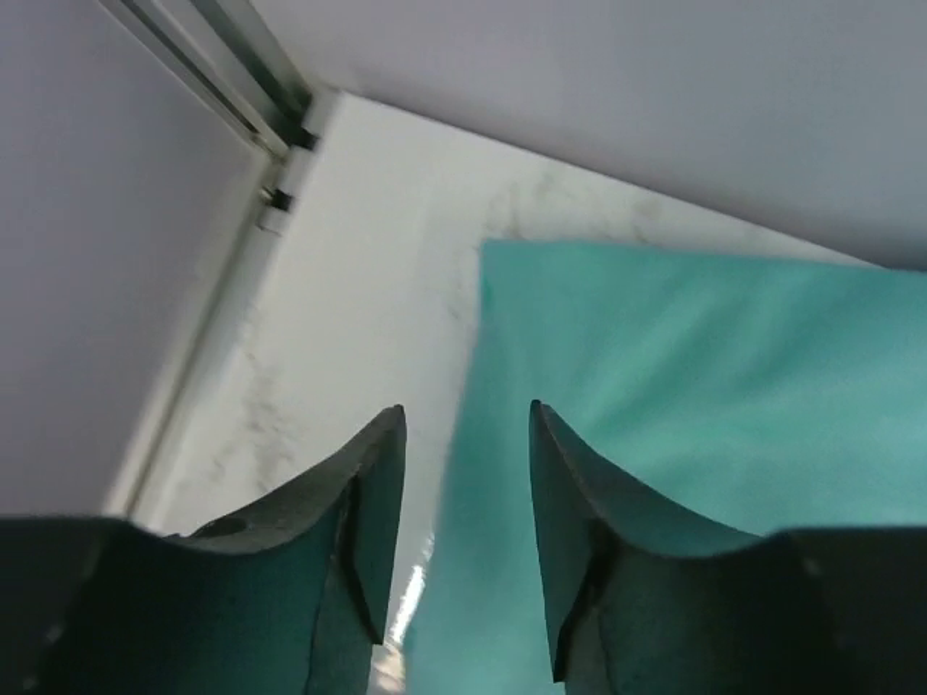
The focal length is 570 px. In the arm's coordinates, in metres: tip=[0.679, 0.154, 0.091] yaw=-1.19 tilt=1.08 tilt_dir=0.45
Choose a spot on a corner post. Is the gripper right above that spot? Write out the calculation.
Corner post: at (217, 73)
Where the gripper would land: (486, 431)
Error right in the image ≈ -0.098 m
Error up in the image ≈ 0.134 m
Image right, in the arm's axes = (cos(yaw), sin(yaw)) = (cos(-1.19), sin(-1.19)) = (0.372, -0.928)
Image up, in the arm's axes = (-sin(yaw), cos(yaw)) = (0.928, 0.372)
Move = error right × image right + error up × image up = -0.098 × (0.372, -0.928) + 0.134 × (0.928, 0.372) = (0.088, 0.141) m
New position = tip + move = (0.679, 0.154) + (0.088, 0.141) = (0.767, 0.295) m
Distance to move = √(0.088² + 0.141²) = 0.166 m
Lined up (within 0.02 m)? 0.166 ≥ 0.02, so no
